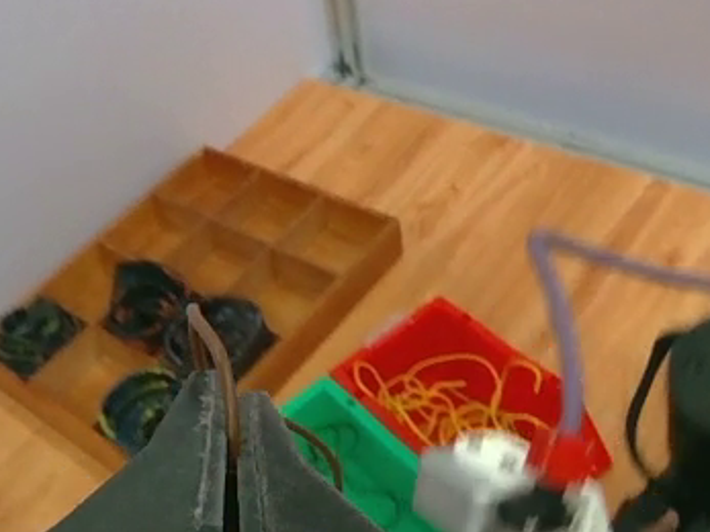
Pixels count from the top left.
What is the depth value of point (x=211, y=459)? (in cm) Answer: Approximately 10.5 centimetres.
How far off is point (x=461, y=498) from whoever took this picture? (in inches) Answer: Approximately 13.0 inches.
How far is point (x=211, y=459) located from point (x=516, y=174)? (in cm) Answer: Approximately 88.1 centimetres.
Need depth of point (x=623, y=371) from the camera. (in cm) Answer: Approximately 76.9 centimetres.
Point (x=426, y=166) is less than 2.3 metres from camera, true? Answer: Yes.
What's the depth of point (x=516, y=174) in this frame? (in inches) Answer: Approximately 37.8 inches.
